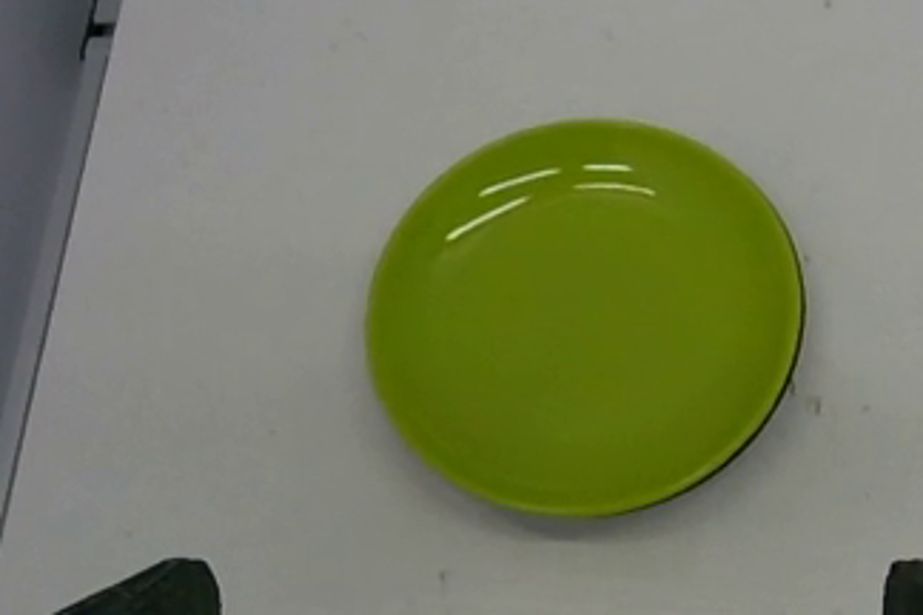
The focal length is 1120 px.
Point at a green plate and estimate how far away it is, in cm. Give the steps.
Position in the image: (585, 311)
Edges: (368, 317), (801, 317)
Apparent span = 801 - 368 = 433 px
Physical span ≈ 15.2 cm
Distance from the camera = focal length × physical span / apparent span = 1120 × 15.2 / 433 = 39.3 cm
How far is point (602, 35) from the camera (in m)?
0.447
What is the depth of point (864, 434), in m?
0.383
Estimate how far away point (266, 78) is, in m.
0.467
